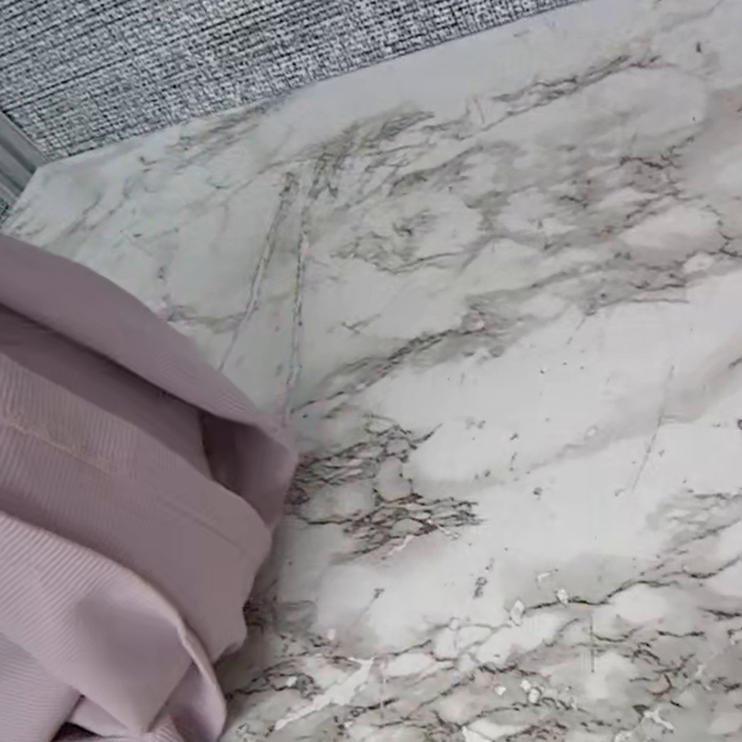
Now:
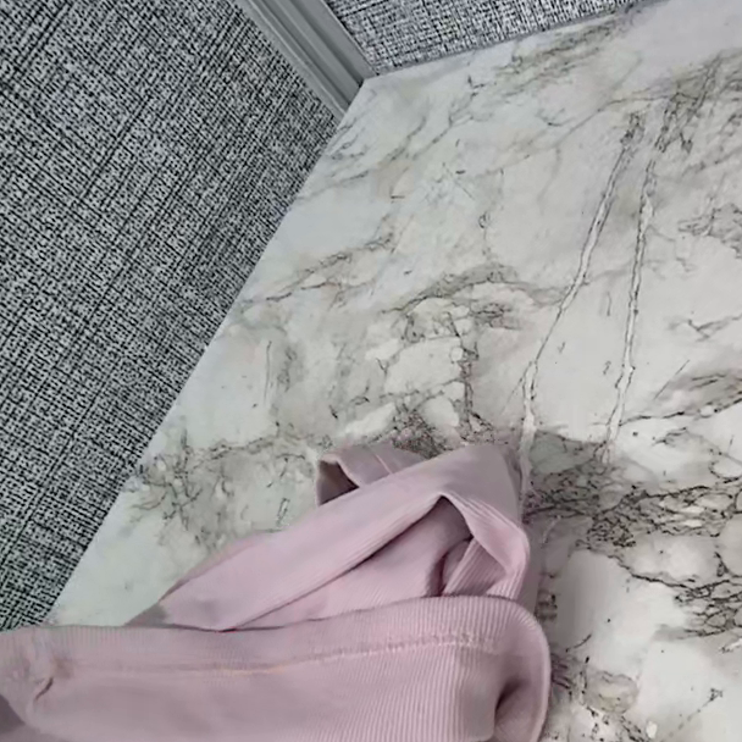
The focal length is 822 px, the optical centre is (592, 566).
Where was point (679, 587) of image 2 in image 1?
[346, 522]
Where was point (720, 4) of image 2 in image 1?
[354, 85]
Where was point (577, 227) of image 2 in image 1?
[247, 266]
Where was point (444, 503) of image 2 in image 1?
moved
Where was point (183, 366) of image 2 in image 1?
out of view
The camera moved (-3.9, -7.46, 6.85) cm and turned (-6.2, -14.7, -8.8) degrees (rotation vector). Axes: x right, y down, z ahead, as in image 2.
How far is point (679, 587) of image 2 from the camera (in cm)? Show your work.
Same point in image 1: (346, 522)
Lens distortion: small
With the camera's turn undone = (346, 522) rotated by (6.2, 14.7, 8.8) degrees = (577, 415)
Parallax in y = 415 - 587 = -172 px
Pixels from centre = 415 - 566 = -151 px
Depth = (focal length * move down - pixels from centre * move ahead) / parallax = (822 * (-7.46) - (-151) * 6.85) / (-172) = (-6132.12 - (-1034.35)) / (-172) = -5097.77 / (-172) = 29.6 cm
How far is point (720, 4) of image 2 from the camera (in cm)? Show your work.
Same point in image 1: (354, 85)
Lens distortion: small, but non-square pixels can throw off triangulation
Depth by eye: about 44.6 cm
